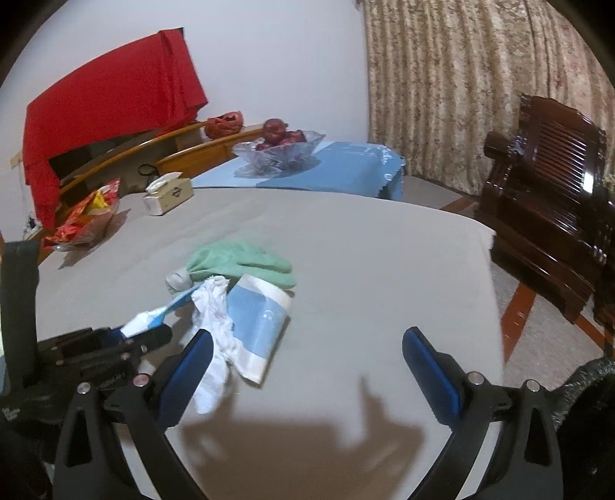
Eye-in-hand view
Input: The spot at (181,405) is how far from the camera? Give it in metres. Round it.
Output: Approx. 0.07 metres
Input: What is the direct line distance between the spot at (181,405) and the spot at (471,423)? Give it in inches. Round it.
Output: Approx. 4 inches
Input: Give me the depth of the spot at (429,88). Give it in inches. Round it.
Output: Approx. 55 inches
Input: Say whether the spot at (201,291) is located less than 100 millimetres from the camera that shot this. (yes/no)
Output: No
